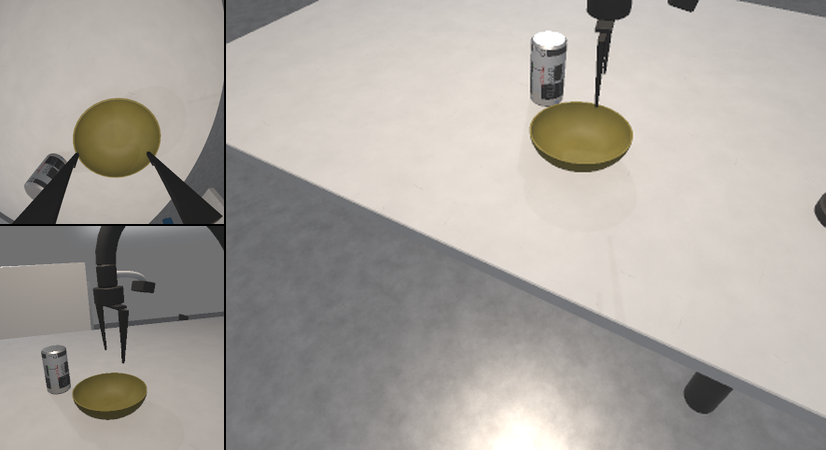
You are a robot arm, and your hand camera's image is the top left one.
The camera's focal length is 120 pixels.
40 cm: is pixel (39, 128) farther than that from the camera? no
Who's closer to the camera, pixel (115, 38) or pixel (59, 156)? pixel (115, 38)
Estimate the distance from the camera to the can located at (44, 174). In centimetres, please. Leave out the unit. 19.5
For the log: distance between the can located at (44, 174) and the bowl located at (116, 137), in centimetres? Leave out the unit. 17.5
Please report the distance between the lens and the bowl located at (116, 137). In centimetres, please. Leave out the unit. 26.9
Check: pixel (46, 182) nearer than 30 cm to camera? yes
